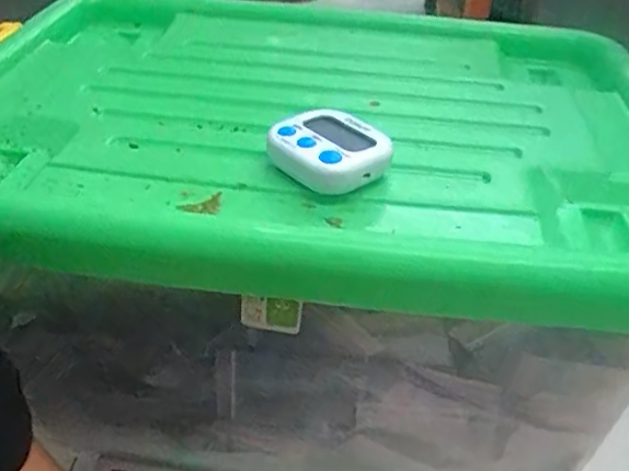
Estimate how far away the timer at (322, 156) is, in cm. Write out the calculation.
Edges: (266, 152), (393, 152)
Physical span ≈ 7.4 cm
Span in pixels = 393 − 266 = 127 px
Focal length ≈ 620 px
Depth = focal length × physical span ÷ span in pixels = 620 × 7.4 ÷ 127 = 36.1 cm
